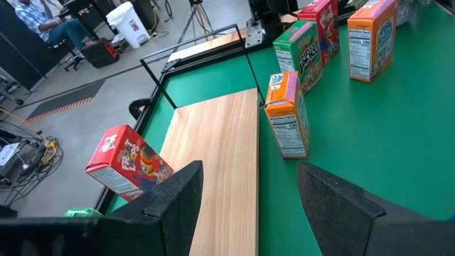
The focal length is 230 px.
Work out whether the green cereal box at column 296, row 45 or the red box at column 126, row 166 is the more distant one.
A. the red box
B. the green cereal box

B

What's the physical length of the green cereal box at column 296, row 45?
A. 250 millimeters
B. 126 millimeters
C. 63 millimeters
D. 496 millimeters

B

